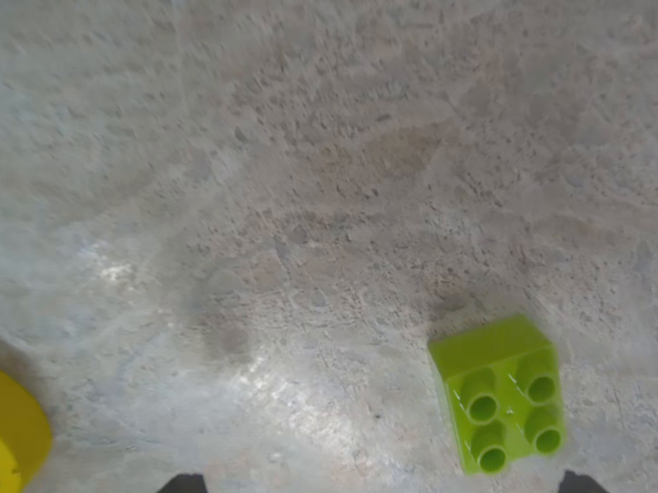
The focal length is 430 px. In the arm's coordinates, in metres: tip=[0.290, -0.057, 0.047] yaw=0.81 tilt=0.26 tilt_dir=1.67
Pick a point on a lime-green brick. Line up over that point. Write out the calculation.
Lime-green brick: pixel (497, 363)
Going straight down, the gripper lands at: (366, 394)
Error right in the image ≈ 0.032 m
Error up in the image ≈ 0.017 m
Image right, in the arm's axes = (cos(yaw), sin(yaw)) = (cos(0.81), sin(0.81)) = (0.689, 0.724)
Image up, in the arm's axes = (-sin(yaw), cos(yaw)) = (-0.724, 0.689)
Move = error right × image right + error up × image up = 0.032 × (0.689, 0.724) + 0.017 × (-0.724, 0.689) = (0.010, 0.035) m
New position = tip + move = (0.290, -0.057) + (0.010, 0.035) = (0.300, -0.022) m
Distance to move = √(0.010² + 0.035²) = 0.036 m
Lined up to begin with (within 0.02 m)? 0.036 ≥ 0.02, so no
